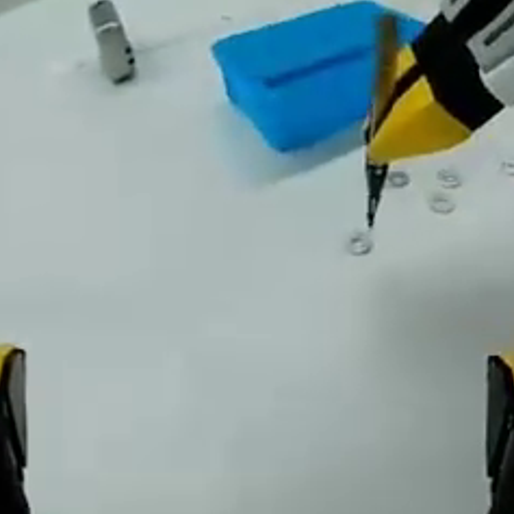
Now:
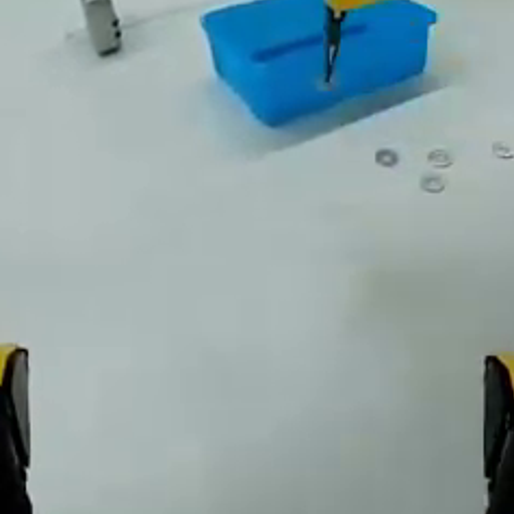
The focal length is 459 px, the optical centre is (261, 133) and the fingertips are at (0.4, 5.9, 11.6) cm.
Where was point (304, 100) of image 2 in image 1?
[316, 125]
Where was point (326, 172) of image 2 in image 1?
[337, 196]
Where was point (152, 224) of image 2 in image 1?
[167, 250]
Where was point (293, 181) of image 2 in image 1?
[305, 206]
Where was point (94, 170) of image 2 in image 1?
[109, 197]
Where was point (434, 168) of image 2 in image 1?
[444, 188]
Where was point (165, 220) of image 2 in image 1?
[180, 246]
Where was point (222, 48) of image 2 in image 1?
[234, 75]
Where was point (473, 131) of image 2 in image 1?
[485, 152]
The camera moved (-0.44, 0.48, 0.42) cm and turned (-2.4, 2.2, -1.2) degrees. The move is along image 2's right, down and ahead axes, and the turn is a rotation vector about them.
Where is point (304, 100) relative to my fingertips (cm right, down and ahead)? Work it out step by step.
Same point in image 1: (316, 125)
Lens distortion: small
Corrected for the turn = (316, 125) rotated by (2.4, -2.2, 1.2) degrees = (299, 107)
Shift in y = 107 − 100 = 7 px, too small to triangulate
Estimated depth ≈ 33.4 cm
Right of the camera = (x − centre x) × depth / focal length = (304 − 261) × 33.4 / 459 = 3.1 cm
Down from the camera = (y − centre y) × depth / focal length = (100 − 133) × 33.4 / 459 = -2.4 cm
Offset = (right, down, depth) − fingertips = (3.1, -2.4, 33.4) − (0.4, 5.9, 11.6) = (2.7, -8.3, 21.8) cm
If I closed now, would that point be between the fingertips? no
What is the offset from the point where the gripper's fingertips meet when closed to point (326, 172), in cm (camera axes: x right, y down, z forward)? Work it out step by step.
Same point in image 1: (337, 196)
Lens distortion: small
Corrected for the turn = (337, 196) rotated by (2.4, -2.2, 1.2) degrees = (318, 178)
Shift in x = 318 − 326 = -8 px, too small to triangulate
Estimated depth ≈ 29.1 cm
Right of the camera = (x − centre x) × depth / focal length = (326 − 261) × 29.1 / 459 = 4.1 cm
Down from the camera = (y − centre y) × depth / focal length = (172 − 133) × 29.1 / 459 = 2.5 cm
Offset = (right, down, depth) − fingertips = (4.1, 2.5, 29.1) − (0.4, 5.9, 11.6) = (3.7, -3.4, 17.5) cm
If I closed now, would that point be between the fingertips? no
